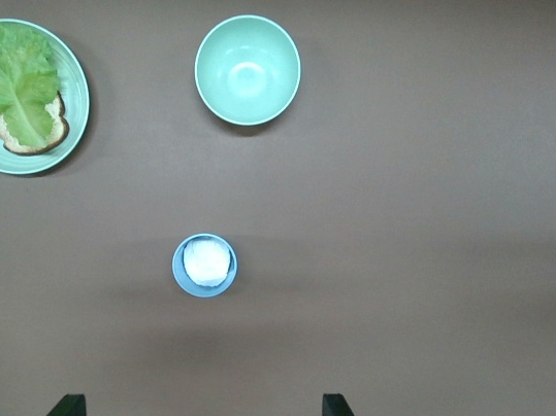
Input: Planning a pinch grasp: is the pale green bowl at pixel [247, 59] narrower than the 9 centimetres finger gap? (Y/N)
Output: N
Input: What depth would a depth sensor at the camera report for the pale green bowl at pixel [247, 59]? Roughly is fine. Say it as you would aloud.
Output: fifty-four centimetres
